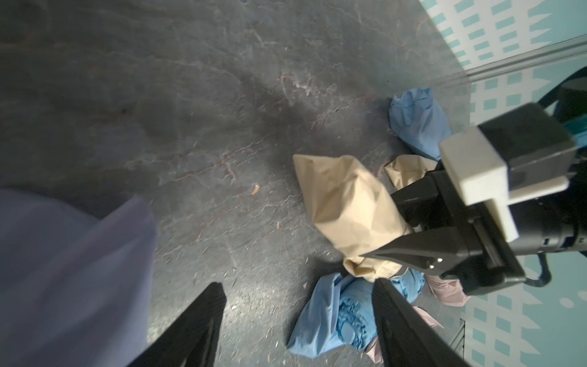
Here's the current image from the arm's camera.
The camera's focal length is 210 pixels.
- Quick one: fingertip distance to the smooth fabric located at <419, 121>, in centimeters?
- Around 28.0 centimeters to the smooth fabric located at <419, 121>.
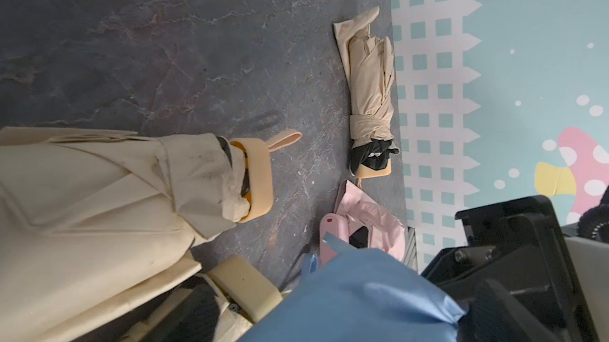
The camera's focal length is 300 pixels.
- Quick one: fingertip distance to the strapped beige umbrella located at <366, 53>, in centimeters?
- Around 32.4 centimeters to the strapped beige umbrella located at <366, 53>.
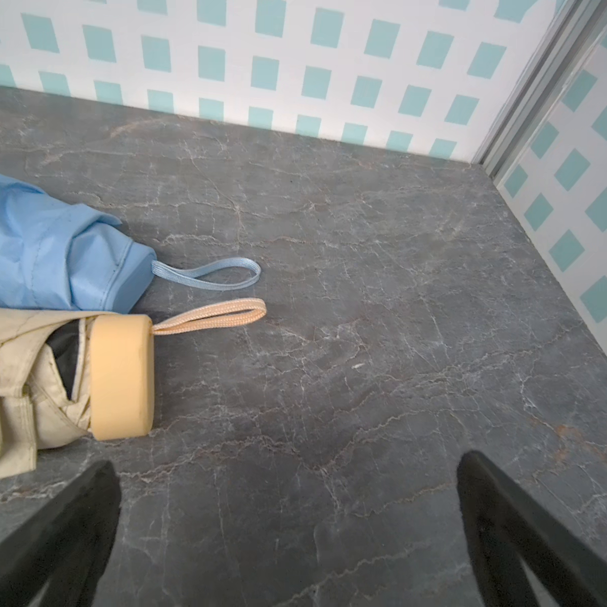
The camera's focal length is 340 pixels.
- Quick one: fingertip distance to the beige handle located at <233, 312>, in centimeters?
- Around 11.3 centimeters to the beige handle located at <233, 312>.
